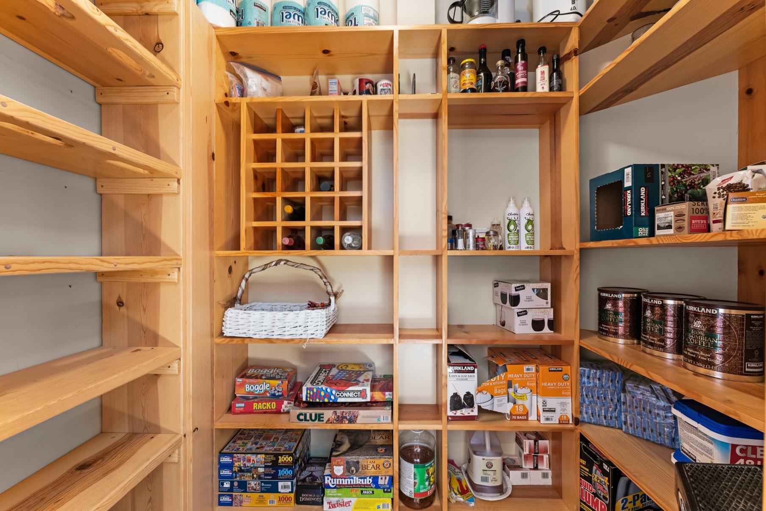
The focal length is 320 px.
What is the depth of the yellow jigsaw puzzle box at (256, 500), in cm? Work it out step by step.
Edges: (218, 499), (294, 499)
Real size ≈ 33.2 cm
Size in pixels = 294 - 218 = 76 px
Depth = focal length × real size / size in pixels = 320 × 33.2 / 76 = 139.8 cm
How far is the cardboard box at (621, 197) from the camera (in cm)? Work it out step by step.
Edges: (631, 164), (630, 238)
Real size ≈ 26.5 cm
Size in pixels = √((631 - 630)² + (238 - 164)²) = 74 px
Depth = focal length × real size / size in pixels = 320 × 26.5 / 74 = 114.6 cm
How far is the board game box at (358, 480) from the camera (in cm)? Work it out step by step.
Edges: (324, 476), (393, 476)
Real size ≈ 29.0 cm
Size in pixels = 393 - 324 = 69 px
Depth = focal length × real size / size in pixels = 320 × 29.0 / 69 = 134.5 cm
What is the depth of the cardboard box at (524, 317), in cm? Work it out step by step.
Edges: (496, 318), (553, 322)
Real size ≈ 25.7 cm
Size in pixels = √((553 - 496)² + (322 - 318)²) = 57 px
Depth = focal length × real size / size in pixels = 320 × 25.7 / 57 = 144.3 cm
